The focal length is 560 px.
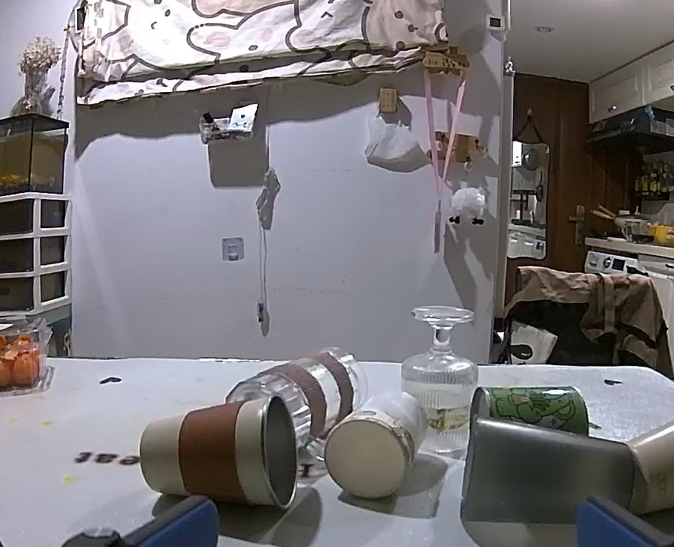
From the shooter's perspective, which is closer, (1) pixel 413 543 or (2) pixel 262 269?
(1) pixel 413 543

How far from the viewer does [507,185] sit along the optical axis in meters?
1.356

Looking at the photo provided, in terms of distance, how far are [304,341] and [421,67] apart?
0.739m

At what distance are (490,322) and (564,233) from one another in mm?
2326

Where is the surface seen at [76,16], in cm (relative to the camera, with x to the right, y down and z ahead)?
(-73.8, -74.0, 132.3)

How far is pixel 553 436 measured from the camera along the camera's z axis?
337 millimetres

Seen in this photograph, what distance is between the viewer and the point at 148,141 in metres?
1.363

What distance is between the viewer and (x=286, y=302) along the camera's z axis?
54.57 inches

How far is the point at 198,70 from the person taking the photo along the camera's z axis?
1.303 m

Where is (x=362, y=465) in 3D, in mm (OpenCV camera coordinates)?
(17, 137, 383)

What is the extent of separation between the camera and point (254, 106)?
131.9 centimetres

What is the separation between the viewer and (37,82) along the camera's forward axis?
1.265 meters

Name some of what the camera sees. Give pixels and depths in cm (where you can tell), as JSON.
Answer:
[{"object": "stemmed glass", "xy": [441, 379]}, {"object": "green printed can", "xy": [533, 405], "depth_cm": 39.7}, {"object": "clear ribbed glass", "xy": [308, 394]}, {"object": "brown sleeve", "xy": [219, 452], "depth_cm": 34.9}, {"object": "small white cup", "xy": [376, 454], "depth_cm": 37.9}, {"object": "dark grey tumbler", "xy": [541, 469], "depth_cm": 32.6}]

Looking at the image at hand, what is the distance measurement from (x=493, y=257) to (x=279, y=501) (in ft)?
3.604

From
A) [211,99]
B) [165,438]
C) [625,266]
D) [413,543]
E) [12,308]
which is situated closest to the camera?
[413,543]

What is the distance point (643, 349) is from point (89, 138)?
155.7cm

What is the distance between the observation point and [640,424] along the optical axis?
521mm

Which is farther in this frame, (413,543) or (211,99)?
(211,99)
